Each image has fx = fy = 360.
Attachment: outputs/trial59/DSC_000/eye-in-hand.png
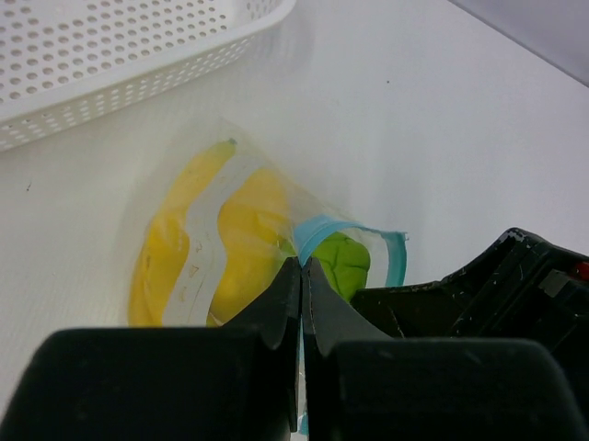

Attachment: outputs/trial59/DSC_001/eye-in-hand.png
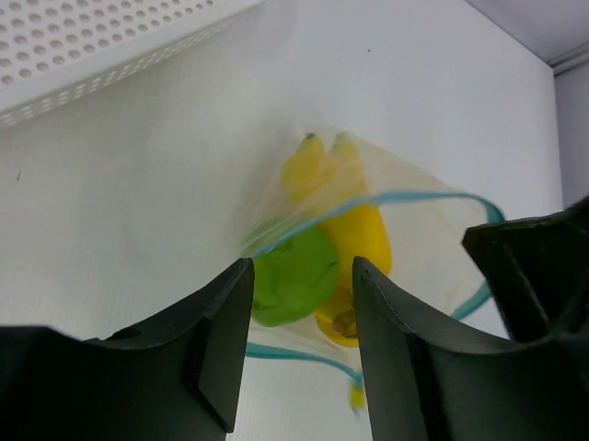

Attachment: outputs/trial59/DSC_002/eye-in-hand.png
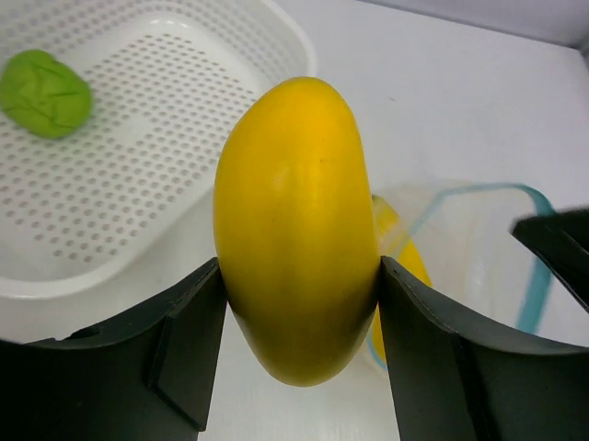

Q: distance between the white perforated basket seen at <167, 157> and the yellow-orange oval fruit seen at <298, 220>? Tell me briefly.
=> Around 30.2 centimeters, point to point.
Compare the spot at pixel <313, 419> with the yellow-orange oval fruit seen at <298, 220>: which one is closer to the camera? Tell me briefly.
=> Closer: the yellow-orange oval fruit seen at <298, 220>
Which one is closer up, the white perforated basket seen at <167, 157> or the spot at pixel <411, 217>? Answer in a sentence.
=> The white perforated basket seen at <167, 157> is nearer.
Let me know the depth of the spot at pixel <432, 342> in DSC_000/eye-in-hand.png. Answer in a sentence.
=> The camera is 3.4 centimeters from the spot at pixel <432, 342> in DSC_000/eye-in-hand.png.
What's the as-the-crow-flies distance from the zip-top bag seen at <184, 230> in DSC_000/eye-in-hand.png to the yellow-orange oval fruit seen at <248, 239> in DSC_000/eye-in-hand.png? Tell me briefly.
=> Roughly 5.2 centimeters.
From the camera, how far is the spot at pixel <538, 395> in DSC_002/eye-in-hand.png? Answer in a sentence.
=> It's about 5.1 centimeters away.
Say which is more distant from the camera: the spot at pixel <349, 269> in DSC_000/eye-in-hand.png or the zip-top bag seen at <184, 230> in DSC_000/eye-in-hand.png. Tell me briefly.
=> the zip-top bag seen at <184, 230> in DSC_000/eye-in-hand.png
